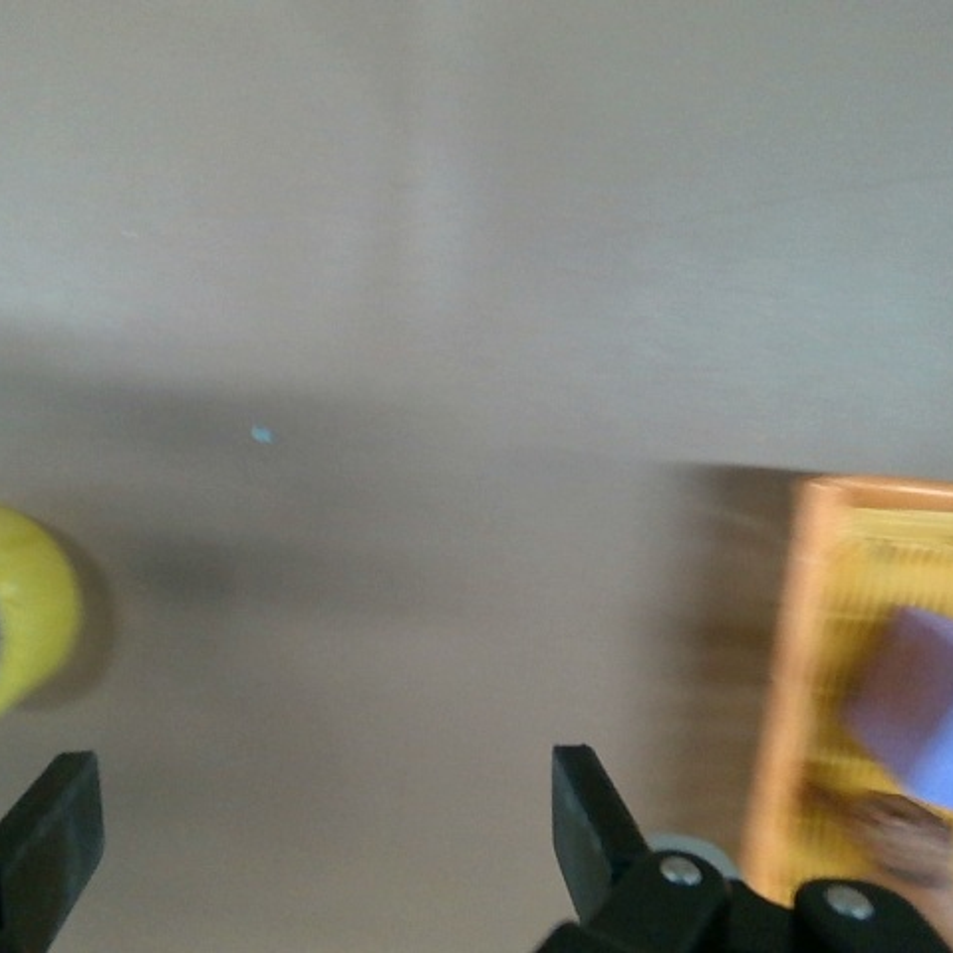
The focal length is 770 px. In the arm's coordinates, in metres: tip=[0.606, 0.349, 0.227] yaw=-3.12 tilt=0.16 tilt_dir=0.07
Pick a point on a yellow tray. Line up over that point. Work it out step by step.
Yellow tray: at (880, 544)
Spot straight below the gripper: (427, 541)
Offset right in the image ~ 0.205 m
Offset up in the image ~ 0.005 m
Image right, in the arm's axes = (cos(yaw), sin(yaw)) = (cos(-3.12), sin(-3.12)) = (-1.000, -0.022)
Image up, in the arm's axes = (-sin(yaw), cos(yaw)) = (0.022, -1.000)
Move = offset right * image right + offset up * image up = 0.205 * (-1.000, -0.022) + 0.005 * (0.022, -1.000) = (-0.205, -0.010) m
Target = tip + move = (0.606, 0.349) + (-0.205, -0.010) = (0.401, 0.339) m
Length of the move = sqrt((-0.205)**2 + (-0.010)**2) = 0.205 m
Lined up to begin with (within 0.02 m)? 0.205 >= 0.02, so no
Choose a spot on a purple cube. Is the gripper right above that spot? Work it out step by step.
Purple cube: at (928, 709)
Spot straight below the gripper: (427, 541)
Offset right in the image ~ 0.209 m
Offset up in the image ~ -0.056 m
Image right, in the arm's axes = (cos(yaw), sin(yaw)) = (cos(-3.12), sin(-3.12)) = (-1.000, -0.022)
Image up, in the arm's axes = (-sin(yaw), cos(yaw)) = (0.022, -1.000)
Move = offset right * image right + offset up * image up = 0.209 * (-1.000, -0.022) + (-0.056) * (0.022, -1.000) = (-0.210, 0.051) m
Target = tip + move = (0.606, 0.349) + (-0.210, 0.051) = (0.396, 0.400) m
Length of the move = sqrt((-0.210)**2 + 0.051**2) = 0.216 m
Lined up (within 0.02 m)? 0.216 >= 0.02, so no
